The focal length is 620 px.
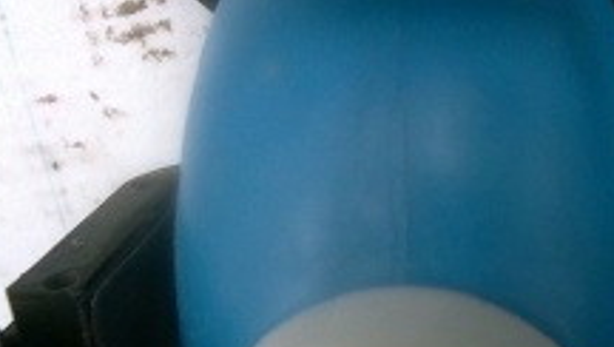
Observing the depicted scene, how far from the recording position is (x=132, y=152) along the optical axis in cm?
29.8

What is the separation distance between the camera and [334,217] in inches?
3.23

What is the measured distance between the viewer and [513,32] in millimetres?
81

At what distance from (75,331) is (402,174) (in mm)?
42

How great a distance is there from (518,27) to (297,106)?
0.032m

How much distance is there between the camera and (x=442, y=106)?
80 mm

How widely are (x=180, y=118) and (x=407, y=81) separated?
218mm

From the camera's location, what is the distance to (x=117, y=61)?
0.935 ft

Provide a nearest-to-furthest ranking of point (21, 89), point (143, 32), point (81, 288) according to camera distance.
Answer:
point (81, 288) < point (143, 32) < point (21, 89)

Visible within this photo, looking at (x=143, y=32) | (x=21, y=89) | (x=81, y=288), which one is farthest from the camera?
(x=21, y=89)

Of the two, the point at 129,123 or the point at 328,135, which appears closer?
the point at 328,135

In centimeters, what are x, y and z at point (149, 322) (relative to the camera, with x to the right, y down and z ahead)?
(-2.0, 1.9, 8.1)

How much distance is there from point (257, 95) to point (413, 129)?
2.3cm

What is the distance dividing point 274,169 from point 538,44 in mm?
40

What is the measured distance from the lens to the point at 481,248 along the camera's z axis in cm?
7.8

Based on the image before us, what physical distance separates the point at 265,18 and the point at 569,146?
0.046m

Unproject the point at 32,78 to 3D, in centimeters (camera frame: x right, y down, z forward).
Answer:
(-12.3, -4.3, 29.6)

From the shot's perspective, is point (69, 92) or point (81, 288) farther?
point (69, 92)

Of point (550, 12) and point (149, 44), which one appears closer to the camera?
point (550, 12)

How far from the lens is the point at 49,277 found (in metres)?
0.071

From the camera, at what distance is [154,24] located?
276mm

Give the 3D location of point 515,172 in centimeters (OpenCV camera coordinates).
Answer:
(2.7, 0.0, 7.8)

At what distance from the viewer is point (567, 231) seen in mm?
77
